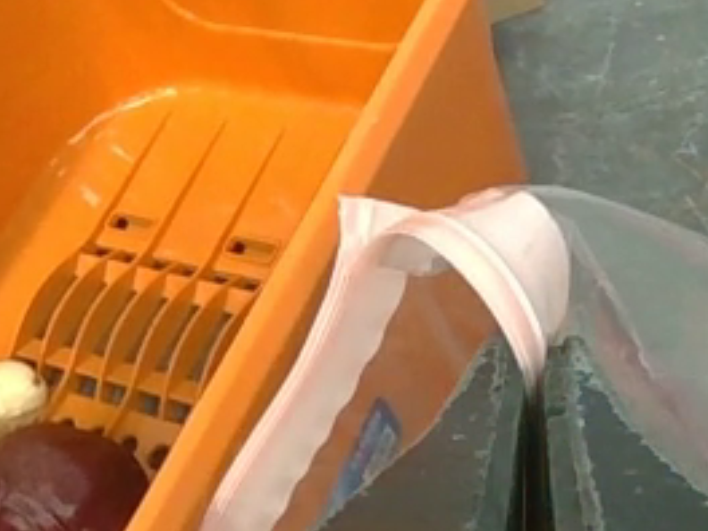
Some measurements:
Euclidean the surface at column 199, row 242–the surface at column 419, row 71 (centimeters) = 21.5
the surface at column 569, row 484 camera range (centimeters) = 9.6
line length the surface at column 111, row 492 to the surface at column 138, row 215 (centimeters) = 15.8
